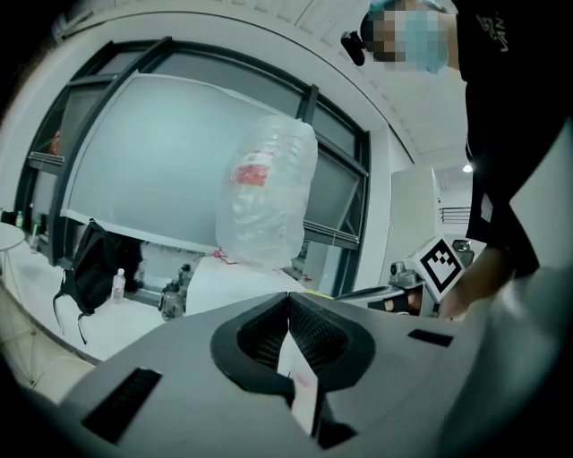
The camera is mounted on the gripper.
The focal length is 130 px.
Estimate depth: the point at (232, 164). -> 0.366 meters
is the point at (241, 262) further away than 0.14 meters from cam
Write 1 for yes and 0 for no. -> 1
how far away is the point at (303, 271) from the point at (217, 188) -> 1.381 meters
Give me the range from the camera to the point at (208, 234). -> 0.838 meters
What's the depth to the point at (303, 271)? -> 1.698 meters
